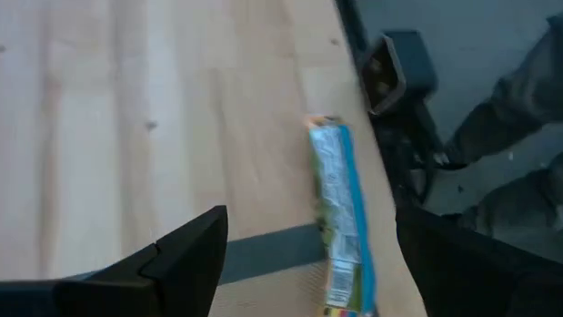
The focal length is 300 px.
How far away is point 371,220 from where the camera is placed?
0.664 ft

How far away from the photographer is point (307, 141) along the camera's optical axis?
216 mm

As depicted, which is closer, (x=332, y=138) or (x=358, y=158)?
(x=332, y=138)

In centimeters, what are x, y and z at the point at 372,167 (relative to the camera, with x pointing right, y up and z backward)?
(6.6, -0.6, -21.4)

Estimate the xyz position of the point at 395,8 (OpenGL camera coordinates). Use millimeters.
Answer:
(105, 138, -271)

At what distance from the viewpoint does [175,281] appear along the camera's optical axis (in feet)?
0.215

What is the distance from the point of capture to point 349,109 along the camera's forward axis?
0.747 feet

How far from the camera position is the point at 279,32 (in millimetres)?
244

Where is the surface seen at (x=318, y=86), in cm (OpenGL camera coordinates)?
(2.9, 5.7, -23.1)

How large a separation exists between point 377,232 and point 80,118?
0.220 metres

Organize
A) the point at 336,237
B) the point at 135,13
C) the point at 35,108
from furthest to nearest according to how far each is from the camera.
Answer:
the point at 135,13
the point at 35,108
the point at 336,237

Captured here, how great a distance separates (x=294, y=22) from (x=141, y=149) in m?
0.160

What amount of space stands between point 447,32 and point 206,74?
0.258 m

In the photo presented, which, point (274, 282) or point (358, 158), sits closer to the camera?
point (274, 282)

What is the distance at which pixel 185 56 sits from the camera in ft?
0.747

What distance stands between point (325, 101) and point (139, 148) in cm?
13.8

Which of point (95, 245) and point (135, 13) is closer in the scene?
point (95, 245)

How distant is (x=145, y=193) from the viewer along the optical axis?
19.2 cm

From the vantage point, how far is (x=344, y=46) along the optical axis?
9.64 inches

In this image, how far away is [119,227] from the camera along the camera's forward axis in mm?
184

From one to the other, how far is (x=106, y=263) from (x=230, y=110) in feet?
0.417

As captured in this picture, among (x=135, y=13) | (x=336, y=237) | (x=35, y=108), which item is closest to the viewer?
(x=336, y=237)

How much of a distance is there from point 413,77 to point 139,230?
0.647 feet
